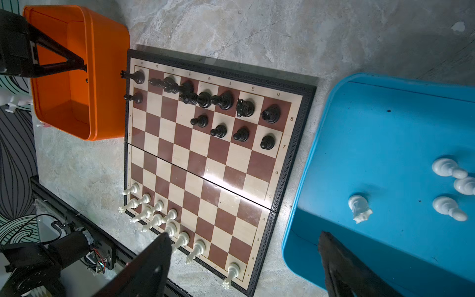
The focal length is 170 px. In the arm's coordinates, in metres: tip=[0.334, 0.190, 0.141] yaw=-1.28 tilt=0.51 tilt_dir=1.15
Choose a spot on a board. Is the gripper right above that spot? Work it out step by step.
Board: at (213, 159)
Spot straight below the gripper: (279, 177)
Error right in the picture ~ -0.092 m
Error up in the picture ~ 0.013 m
Picture right, in the arm's axes = (cos(yaw), sin(yaw)) = (cos(-1.28), sin(-1.28)) = (0.287, -0.958)
Picture up, in the arm's axes = (-sin(yaw), cos(yaw)) = (0.958, 0.287)
Move = error right * picture right + error up * picture up = -0.092 * (0.287, -0.958) + 0.013 * (0.958, 0.287) = (-0.014, 0.092) m
Goal = tip + move = (0.334, 0.190) + (-0.014, 0.092) = (0.320, 0.282) m
Length of the move = sqrt((-0.014)**2 + 0.092**2) = 0.093 m
Lined up (within 0.02 m)? 0.093 >= 0.02, so no
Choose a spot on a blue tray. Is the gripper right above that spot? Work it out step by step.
Blue tray: at (385, 128)
Spot straight below the gripper: (279, 177)
Error right in the picture ~ 0.100 m
Error up in the picture ~ 0.056 m
Picture right, in the arm's axes = (cos(yaw), sin(yaw)) = (cos(-1.28), sin(-1.28)) = (0.287, -0.958)
Picture up, in the arm's axes = (-sin(yaw), cos(yaw)) = (0.958, 0.287)
Move = error right * picture right + error up * picture up = 0.100 * (0.287, -0.958) + 0.056 * (0.958, 0.287) = (0.082, -0.080) m
Goal = tip + move = (0.334, 0.190) + (0.082, -0.080) = (0.416, 0.110) m
Length of the move = sqrt(0.082**2 + (-0.080)**2) = 0.115 m
Lined up (within 0.02 m)? 0.115 >= 0.02, so no
